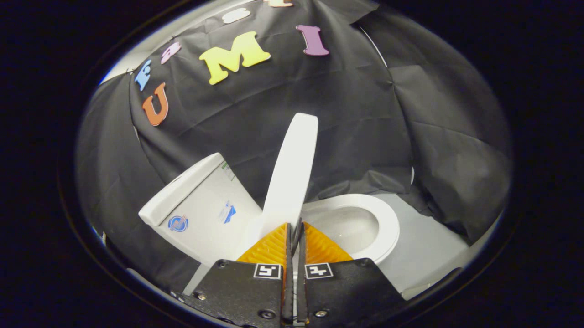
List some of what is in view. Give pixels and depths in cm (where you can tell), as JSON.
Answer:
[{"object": "white toilet lid", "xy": [292, 170]}, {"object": "open bowl", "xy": [353, 225]}, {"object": "seat", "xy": [387, 228], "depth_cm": 33.7}, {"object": "white tank", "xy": [201, 205], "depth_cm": 30.6}]

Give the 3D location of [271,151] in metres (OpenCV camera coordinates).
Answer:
(-0.161, -0.110, 0.940)

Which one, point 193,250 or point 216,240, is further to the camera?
point 216,240

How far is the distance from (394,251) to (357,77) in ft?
3.721

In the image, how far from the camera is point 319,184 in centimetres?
113.1

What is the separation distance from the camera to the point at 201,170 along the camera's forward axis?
35.6cm

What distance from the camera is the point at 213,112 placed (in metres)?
0.760

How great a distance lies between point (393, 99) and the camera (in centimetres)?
68.6

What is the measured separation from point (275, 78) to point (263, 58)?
175mm

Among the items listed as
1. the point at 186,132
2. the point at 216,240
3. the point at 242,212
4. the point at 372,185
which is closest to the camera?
the point at 216,240

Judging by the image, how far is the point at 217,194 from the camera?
1.272ft

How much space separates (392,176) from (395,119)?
0.496 meters

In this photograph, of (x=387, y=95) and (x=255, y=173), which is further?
(x=255, y=173)

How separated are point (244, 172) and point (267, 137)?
33.9 cm

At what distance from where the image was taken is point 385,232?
0.328 meters

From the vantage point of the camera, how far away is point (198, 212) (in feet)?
0.940

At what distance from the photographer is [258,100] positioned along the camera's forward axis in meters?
0.757

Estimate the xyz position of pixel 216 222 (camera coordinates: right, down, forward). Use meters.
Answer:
(-0.219, 0.177, 0.329)
